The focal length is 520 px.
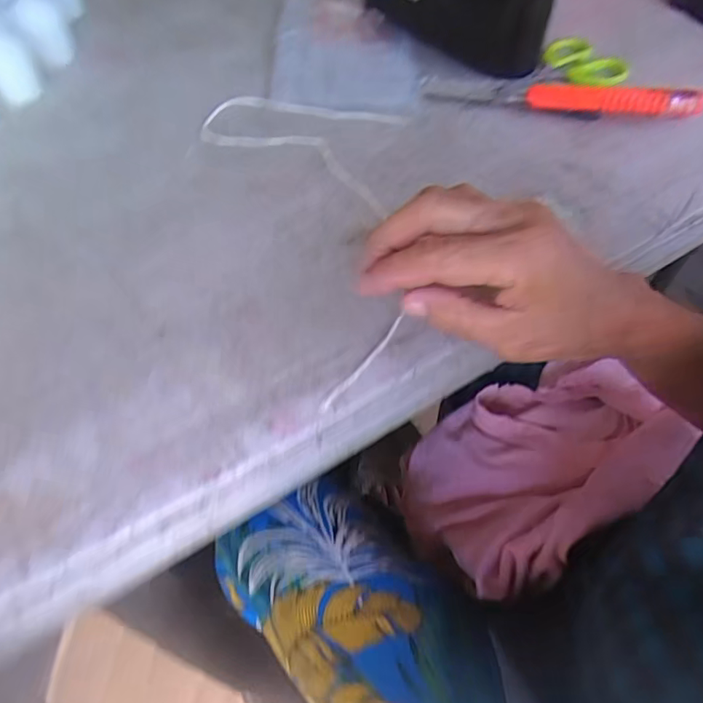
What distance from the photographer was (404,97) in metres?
0.393

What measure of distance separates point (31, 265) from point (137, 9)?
319 millimetres

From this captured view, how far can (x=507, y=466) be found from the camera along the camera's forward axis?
40.9 centimetres

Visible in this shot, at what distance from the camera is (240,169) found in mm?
349

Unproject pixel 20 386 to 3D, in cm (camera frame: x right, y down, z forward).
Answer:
(-15.9, 1.7, 25.0)

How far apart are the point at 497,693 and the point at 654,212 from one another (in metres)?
0.312

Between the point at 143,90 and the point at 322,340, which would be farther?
the point at 143,90

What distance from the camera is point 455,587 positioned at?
375mm

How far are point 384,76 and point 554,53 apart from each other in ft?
0.480

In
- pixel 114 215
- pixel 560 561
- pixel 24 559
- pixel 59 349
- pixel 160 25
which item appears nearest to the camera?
pixel 24 559

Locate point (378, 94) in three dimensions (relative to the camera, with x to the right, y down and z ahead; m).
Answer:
(0.020, -0.192, 0.388)

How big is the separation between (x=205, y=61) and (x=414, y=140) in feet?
0.689

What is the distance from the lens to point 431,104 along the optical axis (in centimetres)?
38.9

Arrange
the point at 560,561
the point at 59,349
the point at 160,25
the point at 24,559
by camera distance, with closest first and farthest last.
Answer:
the point at 24,559 < the point at 59,349 < the point at 560,561 < the point at 160,25

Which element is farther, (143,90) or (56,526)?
(143,90)

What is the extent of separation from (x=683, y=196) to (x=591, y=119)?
87mm

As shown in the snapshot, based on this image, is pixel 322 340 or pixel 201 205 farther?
pixel 201 205

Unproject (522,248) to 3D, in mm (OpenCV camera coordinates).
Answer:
(71, -43, 216)

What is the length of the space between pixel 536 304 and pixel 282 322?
0.129 meters

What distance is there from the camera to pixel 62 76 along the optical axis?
40.6 centimetres

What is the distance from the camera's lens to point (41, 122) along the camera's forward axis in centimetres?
37.5

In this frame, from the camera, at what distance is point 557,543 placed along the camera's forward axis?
357 millimetres

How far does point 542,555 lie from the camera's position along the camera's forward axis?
0.359 metres
